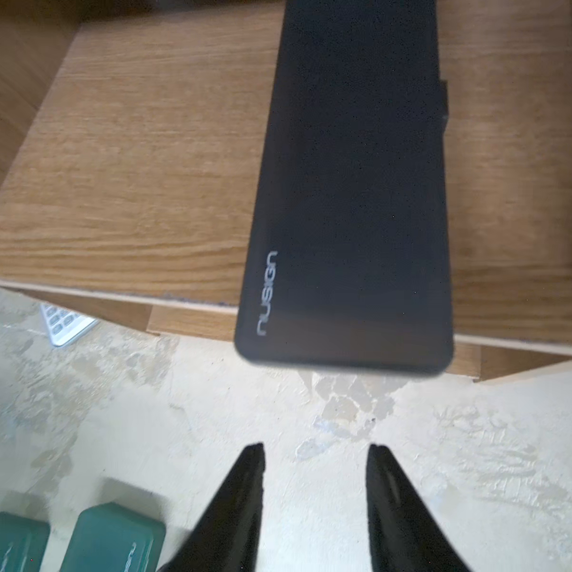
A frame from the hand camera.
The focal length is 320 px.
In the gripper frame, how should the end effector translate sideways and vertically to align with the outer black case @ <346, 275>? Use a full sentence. The alignment correction needed for the outer black case @ <346, 275> in the end effector's frame is 1.0 centimeters to the right and 4.3 centimeters up.
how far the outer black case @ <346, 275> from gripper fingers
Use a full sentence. From the fingertips, the distance to the outer black case @ <346, 275> comes to 5.6 centimeters.
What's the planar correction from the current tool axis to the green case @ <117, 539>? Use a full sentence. In the tool frame, pointing the fingers straight at the green case @ <117, 539> calls for a shift of 15.9 centimeters to the left and 19.8 centimeters down.
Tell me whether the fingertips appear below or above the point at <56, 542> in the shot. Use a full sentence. In the shot, the fingertips are above the point at <56, 542>.
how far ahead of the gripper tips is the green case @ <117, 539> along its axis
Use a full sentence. The fingertips would draw level with the green case @ <117, 539> after a forward move of 8.2 centimeters.
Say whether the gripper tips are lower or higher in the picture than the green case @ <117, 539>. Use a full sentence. In the picture, the gripper tips appear higher than the green case @ <117, 539>.
